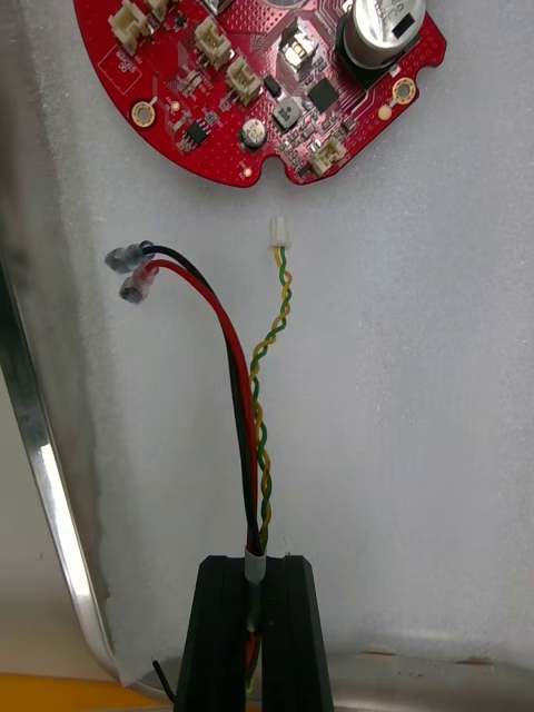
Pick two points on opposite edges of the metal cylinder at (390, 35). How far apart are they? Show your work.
Actual span ≈ 1.7 cm
Endpoints: (344, 35), (416, 35)
Span in the image = 416 − 344 = 72 px
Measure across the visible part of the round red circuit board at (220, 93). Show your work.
Actual span ≈ 8.1 cm
Endpoints: (108, 93), (417, 93)
Span in the image = 417 − 108 = 309 px
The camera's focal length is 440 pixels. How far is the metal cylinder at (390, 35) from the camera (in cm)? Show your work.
Distance = focal length × actual span / span in the image = 440 × 1.7 / 72 = 10.4 cm
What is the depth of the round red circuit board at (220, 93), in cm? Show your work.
Distance = focal length × actual span / span in the image = 440 × 8.1 / 309 = 11.5 cm
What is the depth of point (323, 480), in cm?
16.6
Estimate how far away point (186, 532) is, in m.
0.18
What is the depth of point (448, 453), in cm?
15.7
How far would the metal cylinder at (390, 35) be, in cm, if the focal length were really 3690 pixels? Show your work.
Distance = focal length × actual span / span in the image = 3690 × 1.7 / 72 = 87.1 cm
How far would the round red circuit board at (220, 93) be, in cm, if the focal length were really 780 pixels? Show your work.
Distance = focal length × actual span / span in the image = 780 × 8.1 / 309 = 20.4 cm
